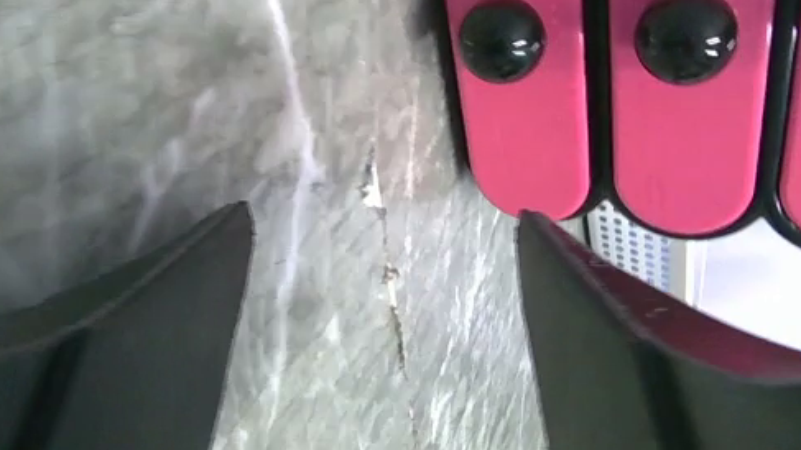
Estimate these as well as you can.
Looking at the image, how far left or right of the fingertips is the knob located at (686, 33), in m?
Right: 0.089 meters
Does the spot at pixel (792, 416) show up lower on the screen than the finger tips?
Yes
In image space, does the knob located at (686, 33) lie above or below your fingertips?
Above
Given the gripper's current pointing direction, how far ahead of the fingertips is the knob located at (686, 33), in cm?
6.9 centimeters
